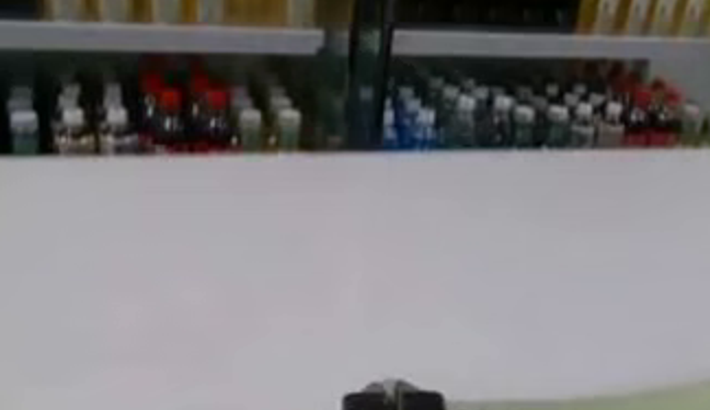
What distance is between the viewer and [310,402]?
0.960 ft

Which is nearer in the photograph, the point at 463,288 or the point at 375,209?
the point at 463,288

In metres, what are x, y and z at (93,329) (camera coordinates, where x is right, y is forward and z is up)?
(-0.116, 0.317, -0.055)

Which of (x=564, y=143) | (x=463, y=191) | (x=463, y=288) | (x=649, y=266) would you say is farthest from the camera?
(x=564, y=143)

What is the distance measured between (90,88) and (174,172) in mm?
901

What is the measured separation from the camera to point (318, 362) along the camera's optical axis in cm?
31.6

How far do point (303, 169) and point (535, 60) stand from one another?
51.34 inches

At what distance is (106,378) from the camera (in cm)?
28.9

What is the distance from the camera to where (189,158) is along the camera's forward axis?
49.1cm

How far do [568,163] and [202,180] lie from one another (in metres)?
0.289

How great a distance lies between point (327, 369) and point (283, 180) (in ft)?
0.633

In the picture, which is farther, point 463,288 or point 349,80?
point 349,80

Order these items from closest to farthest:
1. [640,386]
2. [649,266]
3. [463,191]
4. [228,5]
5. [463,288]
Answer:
[640,386]
[463,288]
[649,266]
[463,191]
[228,5]

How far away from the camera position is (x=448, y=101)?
141.9 cm

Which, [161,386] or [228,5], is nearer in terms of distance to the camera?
[161,386]

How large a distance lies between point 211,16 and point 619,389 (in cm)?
99.0

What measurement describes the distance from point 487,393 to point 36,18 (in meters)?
0.996

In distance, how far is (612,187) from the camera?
538mm

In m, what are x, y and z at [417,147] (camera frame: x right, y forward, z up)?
(0.119, 1.382, 0.107)

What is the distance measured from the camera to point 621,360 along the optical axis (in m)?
0.344

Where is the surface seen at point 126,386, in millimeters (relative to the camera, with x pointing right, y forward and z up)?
(-92, 287, -73)

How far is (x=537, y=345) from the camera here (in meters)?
0.348

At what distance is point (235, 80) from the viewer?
1387mm
